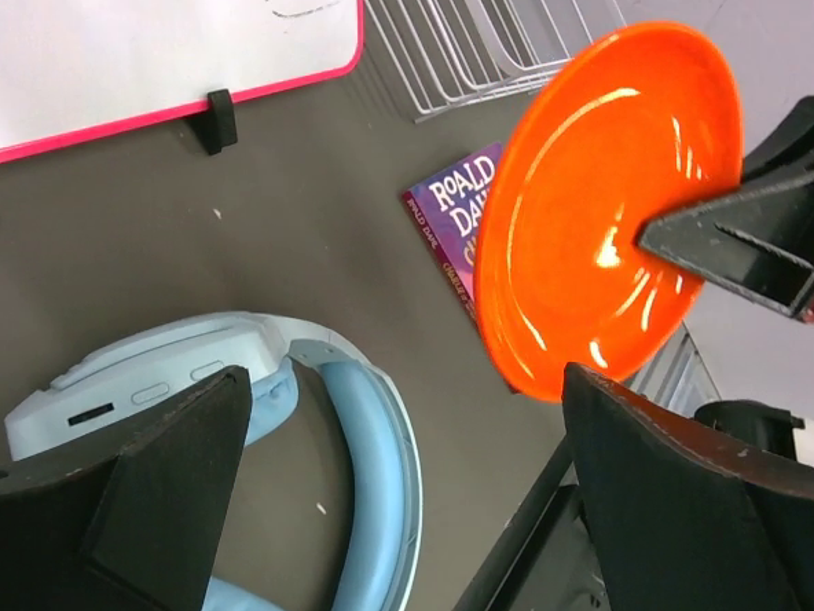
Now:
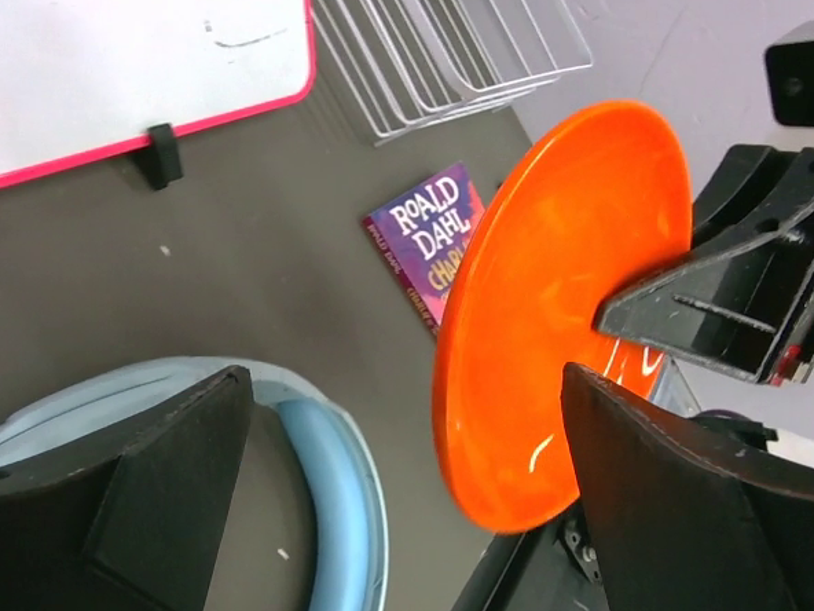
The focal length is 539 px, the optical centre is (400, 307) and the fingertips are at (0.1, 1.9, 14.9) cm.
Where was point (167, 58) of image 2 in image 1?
[227, 25]
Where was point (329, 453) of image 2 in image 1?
[369, 415]
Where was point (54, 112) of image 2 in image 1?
[122, 73]
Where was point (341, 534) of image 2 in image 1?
[377, 493]
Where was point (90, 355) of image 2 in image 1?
[147, 308]
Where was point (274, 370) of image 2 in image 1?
[321, 330]
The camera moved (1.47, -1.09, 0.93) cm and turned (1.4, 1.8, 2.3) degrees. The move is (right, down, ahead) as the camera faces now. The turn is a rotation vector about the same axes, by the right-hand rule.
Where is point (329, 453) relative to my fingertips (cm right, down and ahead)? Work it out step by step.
Same point in image 1: (369, 415)
Lens distortion: small
Without the rotation = (369, 415) rotated by (-1.4, -1.8, -2.3) degrees = (356, 431)
Shift in x = 356 - 329 = 27 px
Pixels from centre = 356 - 400 = -44 px
Depth = (focal length × move right - pixels from centre × move ahead) / shift = (539 × 1.47 - (-44) × 0.93) / 27 = (792.33 - (-40.92)) / 27 = 833.25 / 27 = 30.9 cm
Right of the camera = (x - centre x) × depth / focal length = (329 - 400) × 30.9 / 539 = -4.1 cm
Down from the camera = (y - centre y) × depth / focal length = (453 - 307) × 30.9 / 539 = 8.4 cm
Offset = (right, down, depth) - fingertips = (-4.1, 8.4, 30.9) - (0.1, 1.9, 14.9) = (-4.2, 6.5, 16.0) cm
If I closed now, would that point be between the fingertips? no
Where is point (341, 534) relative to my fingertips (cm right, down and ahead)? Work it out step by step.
Same point in image 1: (377, 493)
Lens distortion: small
Without the rotation = (377, 493) rotated by (-1.4, -1.8, -2.3) degrees = (368, 509)
Shift in x = 368 - 341 = 27 px
Pixels from centre = 368 - 400 = -32 px
Depth = (focal length × move right - pixels from centre × move ahead) / shift = (539 × 1.47 - (-32) × 0.93) / 27 = (792.33 - (-29.76)) / 27 = 822.09 / 27 = 30.4 cm
Right of the camera = (x - centre x) × depth / focal length = (341 - 400) × 30.4 / 539 = -3.3 cm
Down from the camera = (y - centre y) × depth / focal length = (534 - 307) × 30.4 / 539 = 12.8 cm
Offset = (right, down, depth) - fingertips = (-3.3, 12.8, 30.4) - (0.1, 1.9, 14.9) = (-3.4, 10.9, 15.5) cm
If I closed now, would that point be between the fingertips? no
